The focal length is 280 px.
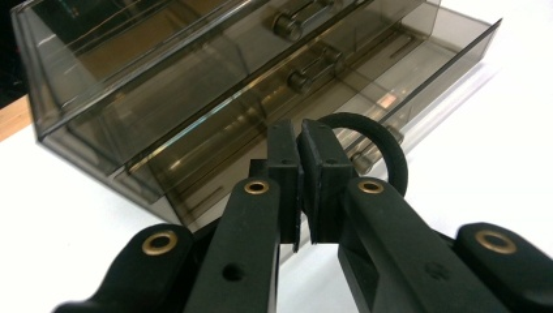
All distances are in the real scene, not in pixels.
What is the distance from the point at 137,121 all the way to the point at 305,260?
111 mm

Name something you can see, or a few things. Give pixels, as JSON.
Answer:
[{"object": "black ring", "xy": [365, 138]}]

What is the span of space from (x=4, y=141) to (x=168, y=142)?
0.26 metres

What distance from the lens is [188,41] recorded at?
11.0 centimetres

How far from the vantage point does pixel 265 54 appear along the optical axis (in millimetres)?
137

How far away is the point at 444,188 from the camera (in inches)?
6.33

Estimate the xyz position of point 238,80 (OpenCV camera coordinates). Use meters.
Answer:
(-0.019, -0.037, 0.137)

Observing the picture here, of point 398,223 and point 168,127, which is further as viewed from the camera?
point 168,127

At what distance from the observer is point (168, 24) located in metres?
0.19

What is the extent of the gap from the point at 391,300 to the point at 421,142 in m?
0.15

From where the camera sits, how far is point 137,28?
194 mm

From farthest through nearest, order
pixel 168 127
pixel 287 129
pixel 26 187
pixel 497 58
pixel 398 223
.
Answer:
pixel 26 187 > pixel 497 58 > pixel 168 127 > pixel 287 129 > pixel 398 223

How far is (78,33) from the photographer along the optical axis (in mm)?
182

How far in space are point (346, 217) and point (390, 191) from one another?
1.4 cm

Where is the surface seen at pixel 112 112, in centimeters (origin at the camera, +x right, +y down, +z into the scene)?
(-6.4, -1.7, 10.9)

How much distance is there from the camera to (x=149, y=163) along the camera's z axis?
5.35 inches

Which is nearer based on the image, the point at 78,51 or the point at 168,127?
the point at 168,127

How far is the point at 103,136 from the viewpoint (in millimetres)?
113
